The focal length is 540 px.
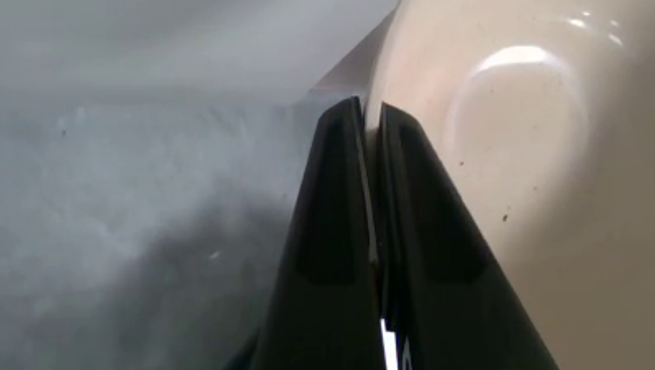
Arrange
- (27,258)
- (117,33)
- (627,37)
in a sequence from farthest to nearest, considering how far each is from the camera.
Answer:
(27,258), (117,33), (627,37)

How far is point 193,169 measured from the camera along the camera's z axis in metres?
0.738

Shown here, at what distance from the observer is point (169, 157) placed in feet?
2.386

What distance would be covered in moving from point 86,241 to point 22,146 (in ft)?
0.472

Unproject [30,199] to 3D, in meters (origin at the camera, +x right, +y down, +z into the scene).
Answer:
(-0.371, 0.017, 0.669)

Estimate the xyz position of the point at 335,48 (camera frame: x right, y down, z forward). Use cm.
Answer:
(0.7, -12.2, 47.5)

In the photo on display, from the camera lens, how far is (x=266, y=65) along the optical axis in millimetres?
510

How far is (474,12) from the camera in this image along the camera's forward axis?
156 mm

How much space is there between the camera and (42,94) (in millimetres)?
554

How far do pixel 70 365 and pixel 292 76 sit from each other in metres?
0.458

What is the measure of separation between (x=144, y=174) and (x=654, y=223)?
64.4 cm

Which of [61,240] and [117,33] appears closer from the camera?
[117,33]

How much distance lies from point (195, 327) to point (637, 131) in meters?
0.654

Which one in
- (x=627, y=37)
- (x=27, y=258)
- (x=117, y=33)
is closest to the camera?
(x=627, y=37)

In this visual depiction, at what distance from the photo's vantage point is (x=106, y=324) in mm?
695

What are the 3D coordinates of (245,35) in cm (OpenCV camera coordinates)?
(-6.7, -12.0, 42.4)

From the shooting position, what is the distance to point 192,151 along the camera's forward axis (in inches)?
29.03

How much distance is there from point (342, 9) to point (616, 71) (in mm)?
248

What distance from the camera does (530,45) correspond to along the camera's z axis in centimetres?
17.2

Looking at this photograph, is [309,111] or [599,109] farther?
[309,111]

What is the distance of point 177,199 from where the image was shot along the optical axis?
73.0cm

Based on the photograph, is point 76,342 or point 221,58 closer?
point 221,58

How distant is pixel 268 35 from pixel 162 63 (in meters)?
0.112
